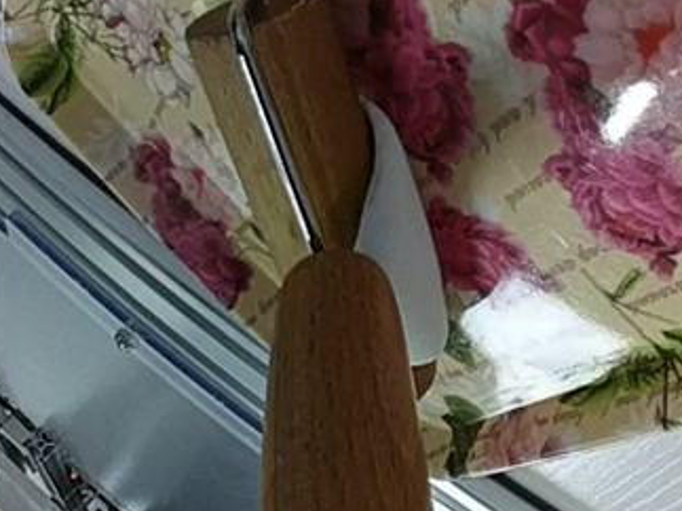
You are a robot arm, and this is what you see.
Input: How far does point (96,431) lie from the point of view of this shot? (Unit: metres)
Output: Roughly 0.523 m.
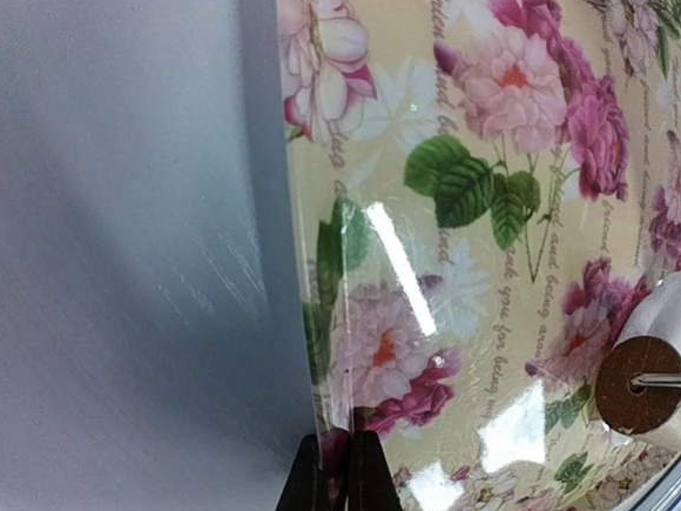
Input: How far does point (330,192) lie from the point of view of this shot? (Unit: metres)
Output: Roughly 0.079 m.
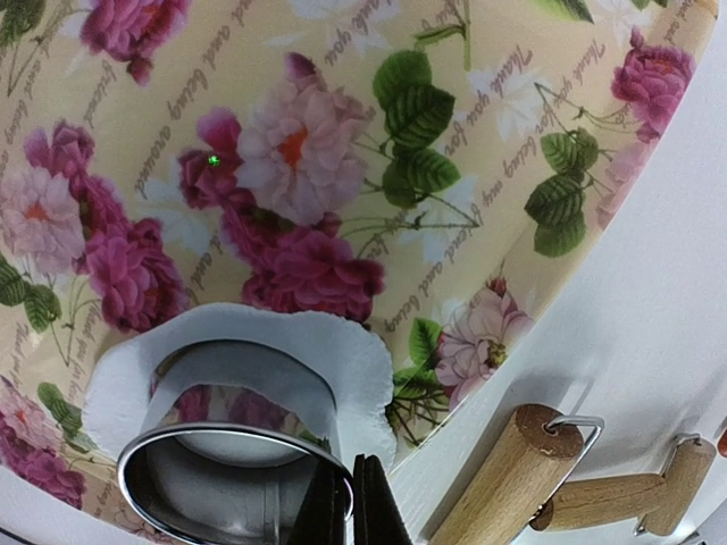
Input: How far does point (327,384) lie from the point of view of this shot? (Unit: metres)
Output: Roughly 0.104 m.
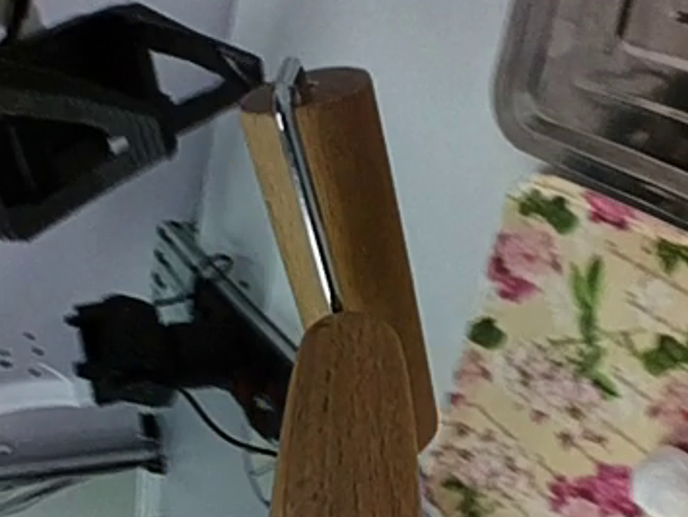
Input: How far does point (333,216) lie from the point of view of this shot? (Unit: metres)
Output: Roughly 0.143 m.
